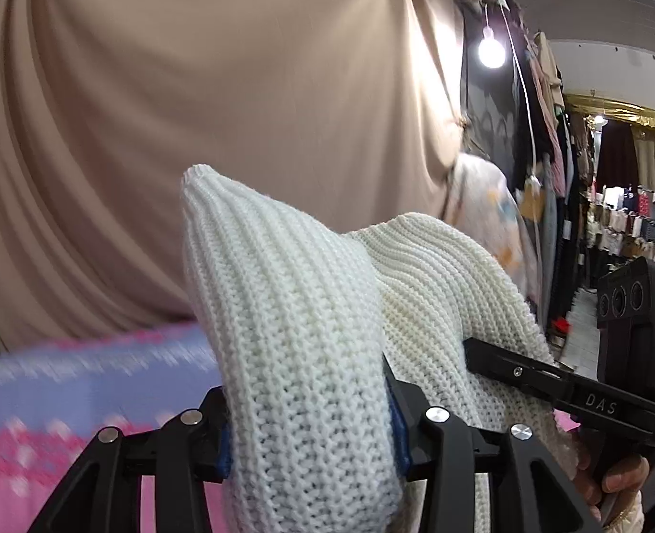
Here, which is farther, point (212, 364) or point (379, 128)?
point (379, 128)

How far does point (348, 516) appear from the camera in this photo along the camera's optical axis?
59mm

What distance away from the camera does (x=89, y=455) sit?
45 millimetres

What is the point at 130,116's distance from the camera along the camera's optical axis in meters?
0.34

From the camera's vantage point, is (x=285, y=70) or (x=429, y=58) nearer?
(x=285, y=70)

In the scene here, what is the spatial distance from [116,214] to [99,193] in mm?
50

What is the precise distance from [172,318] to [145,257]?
0.18 metres

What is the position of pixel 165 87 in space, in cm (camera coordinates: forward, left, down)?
(35.0, 24.9, -28.8)

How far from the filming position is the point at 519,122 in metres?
0.76

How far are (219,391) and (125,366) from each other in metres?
0.47

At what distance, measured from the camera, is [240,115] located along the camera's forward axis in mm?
444

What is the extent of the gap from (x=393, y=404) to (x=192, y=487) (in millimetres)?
64

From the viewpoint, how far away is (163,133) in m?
0.38

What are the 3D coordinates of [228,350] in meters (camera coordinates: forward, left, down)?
(0.083, 0.030, 0.025)

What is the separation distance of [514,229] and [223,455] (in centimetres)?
86.6

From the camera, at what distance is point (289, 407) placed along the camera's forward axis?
7.4cm

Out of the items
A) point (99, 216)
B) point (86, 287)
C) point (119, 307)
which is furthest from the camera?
point (119, 307)

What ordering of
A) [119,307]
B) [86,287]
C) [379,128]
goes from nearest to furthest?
1. [86,287]
2. [119,307]
3. [379,128]

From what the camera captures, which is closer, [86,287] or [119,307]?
[86,287]

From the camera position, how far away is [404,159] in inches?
27.78

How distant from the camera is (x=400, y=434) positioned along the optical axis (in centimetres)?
7.4

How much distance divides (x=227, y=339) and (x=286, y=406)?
0.03 meters

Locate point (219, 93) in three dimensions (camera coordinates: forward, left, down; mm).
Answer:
(406, 175, -292)
